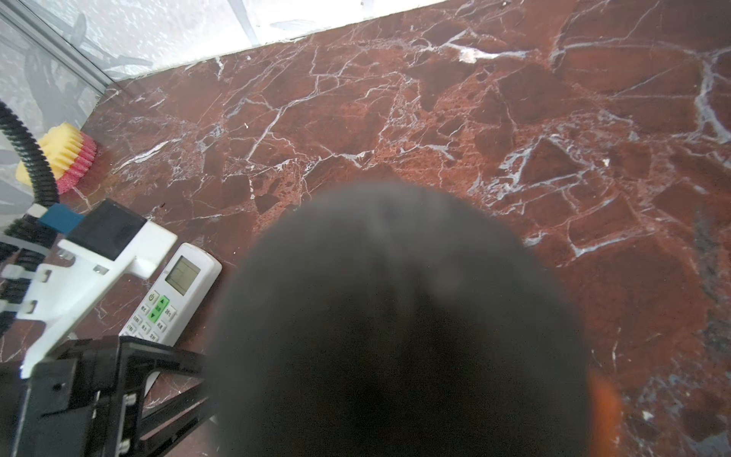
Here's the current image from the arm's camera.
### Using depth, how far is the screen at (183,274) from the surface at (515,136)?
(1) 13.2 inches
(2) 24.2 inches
1

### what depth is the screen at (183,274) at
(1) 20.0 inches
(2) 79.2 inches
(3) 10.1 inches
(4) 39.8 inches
3

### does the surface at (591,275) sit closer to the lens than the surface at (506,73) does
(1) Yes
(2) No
1

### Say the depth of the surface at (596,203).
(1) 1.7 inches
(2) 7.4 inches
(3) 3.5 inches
2

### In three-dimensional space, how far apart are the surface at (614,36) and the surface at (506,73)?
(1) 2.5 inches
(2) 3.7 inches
2

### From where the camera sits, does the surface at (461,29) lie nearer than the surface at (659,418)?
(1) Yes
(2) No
2

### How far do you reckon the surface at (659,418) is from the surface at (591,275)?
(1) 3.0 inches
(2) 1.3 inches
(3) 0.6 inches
1

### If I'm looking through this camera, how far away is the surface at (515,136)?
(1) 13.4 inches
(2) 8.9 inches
2

